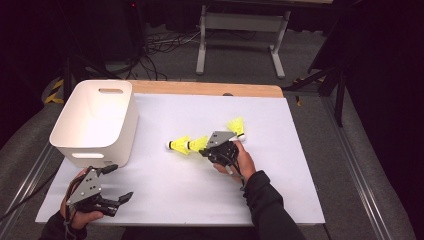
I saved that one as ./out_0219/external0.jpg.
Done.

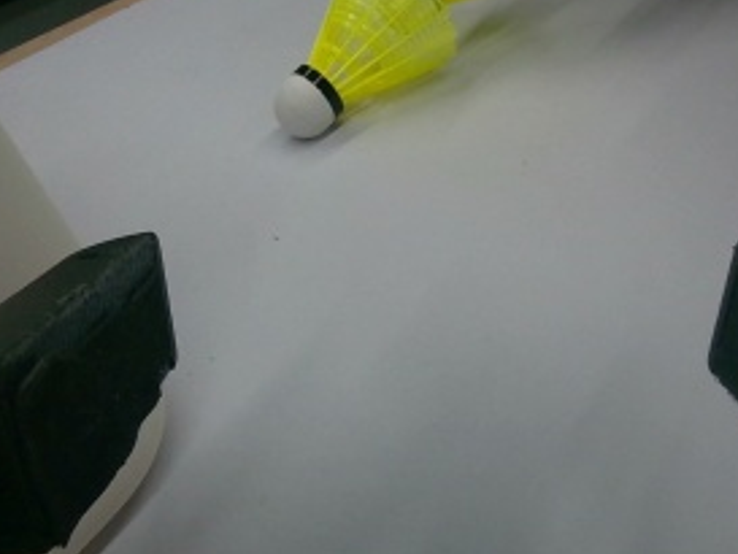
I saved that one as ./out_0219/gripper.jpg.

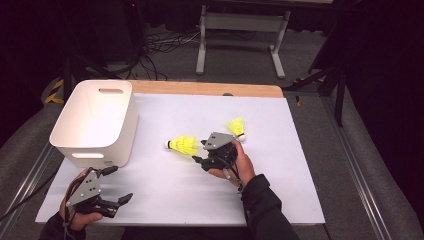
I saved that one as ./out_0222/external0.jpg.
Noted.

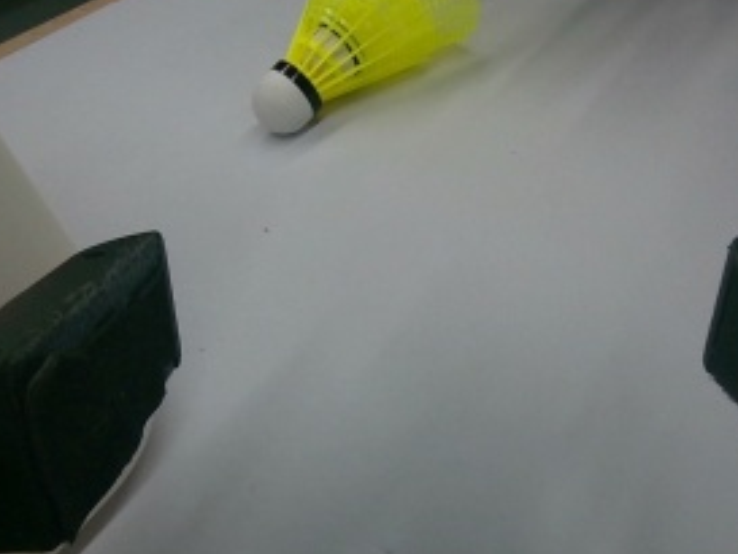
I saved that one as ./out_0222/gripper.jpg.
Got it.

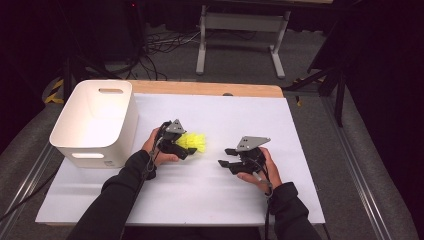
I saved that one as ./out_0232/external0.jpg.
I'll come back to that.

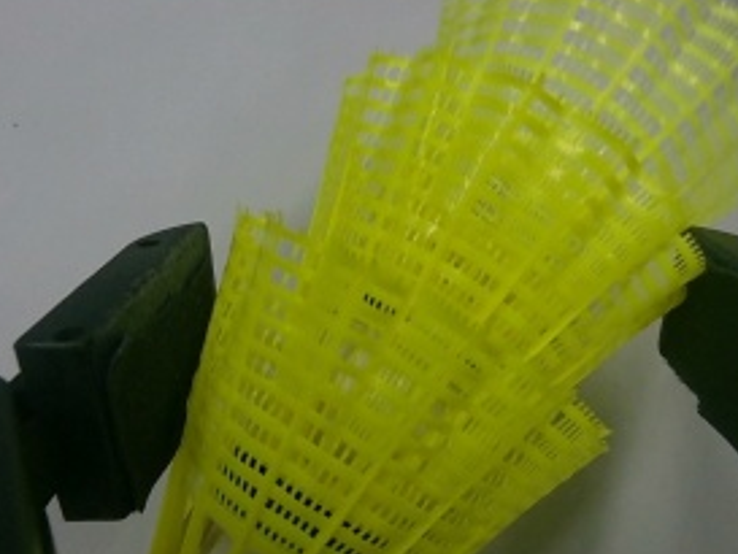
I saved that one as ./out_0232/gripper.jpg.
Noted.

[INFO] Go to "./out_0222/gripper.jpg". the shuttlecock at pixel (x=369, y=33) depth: 25.5 cm
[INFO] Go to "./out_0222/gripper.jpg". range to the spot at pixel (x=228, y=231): 22.4 cm
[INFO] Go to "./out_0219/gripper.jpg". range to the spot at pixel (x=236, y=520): 14.1 cm
